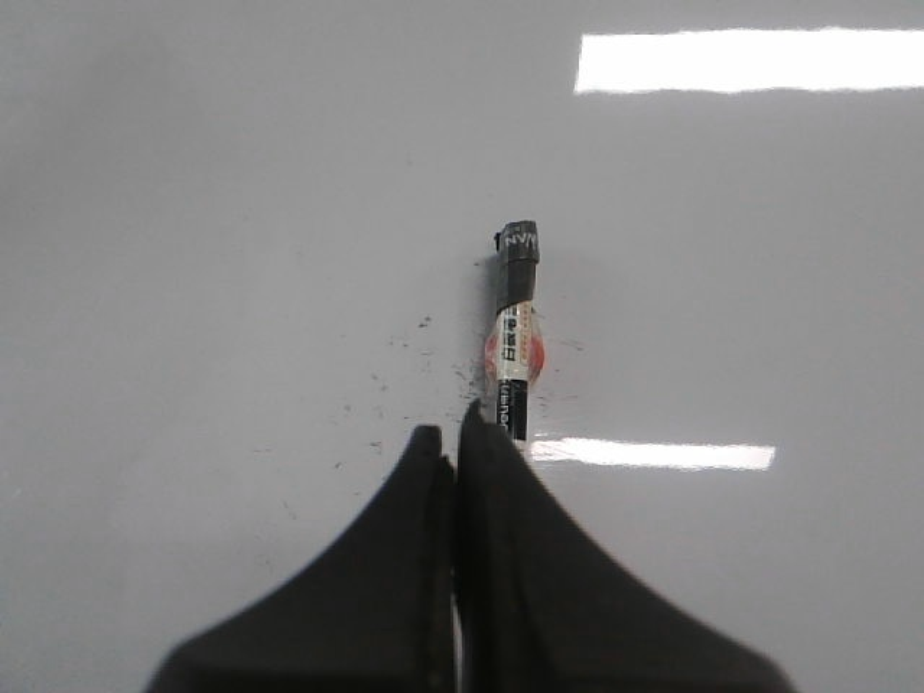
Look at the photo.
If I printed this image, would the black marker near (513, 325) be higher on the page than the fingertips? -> Yes.
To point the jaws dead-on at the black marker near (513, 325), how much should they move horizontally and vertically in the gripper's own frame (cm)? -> Move 2.7 centimeters right and 5.0 centimeters down.
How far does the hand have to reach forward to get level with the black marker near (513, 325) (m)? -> Something like 0.218 meters.
